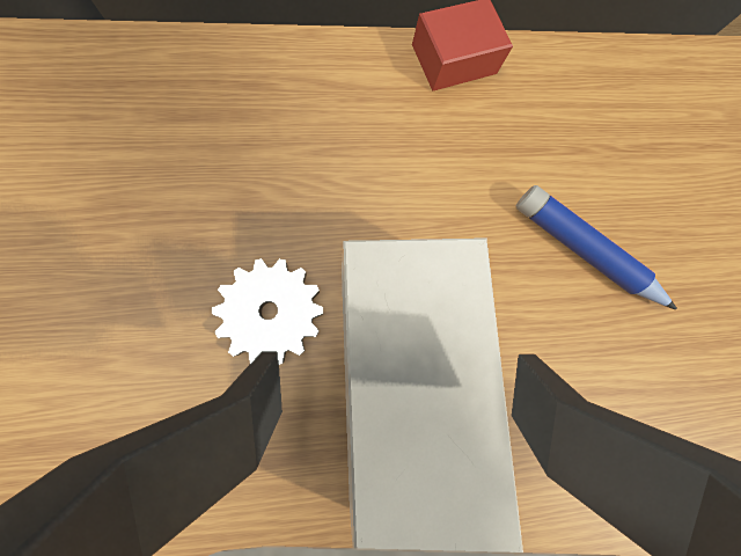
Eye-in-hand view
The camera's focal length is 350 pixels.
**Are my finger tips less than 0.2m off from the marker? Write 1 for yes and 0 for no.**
1

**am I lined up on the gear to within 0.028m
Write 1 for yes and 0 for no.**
0

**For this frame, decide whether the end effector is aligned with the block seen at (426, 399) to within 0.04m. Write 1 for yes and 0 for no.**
1

